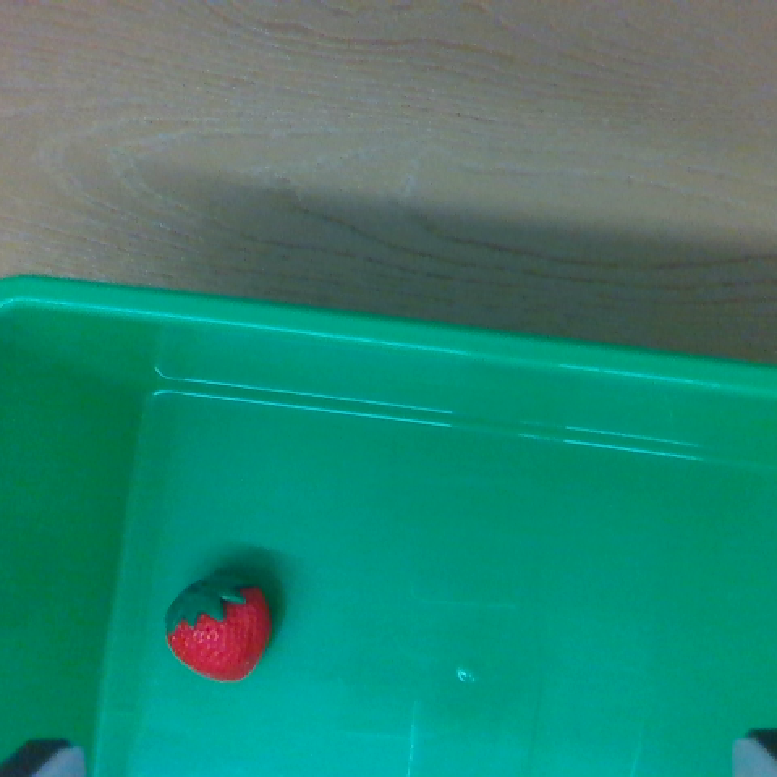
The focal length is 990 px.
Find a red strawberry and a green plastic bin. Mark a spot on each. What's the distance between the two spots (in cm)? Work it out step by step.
Red strawberry: at (219, 630), depth ≈ 43.2 cm
Green plastic bin: at (36, 484), depth ≈ 40.2 cm
Offset in the image plane ≈ 9.4 cm
Depth offset = 43.2 − 40.2 = 3.0 cm
Total distance = √(offset in the image plane² + depth offset²) = √(9.4² + 3.0²) = 9.9 cm
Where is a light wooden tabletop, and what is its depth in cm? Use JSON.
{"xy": [410, 130], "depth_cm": 48.3}
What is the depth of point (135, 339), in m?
0.40
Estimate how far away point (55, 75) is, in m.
0.49
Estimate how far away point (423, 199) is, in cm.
48.2
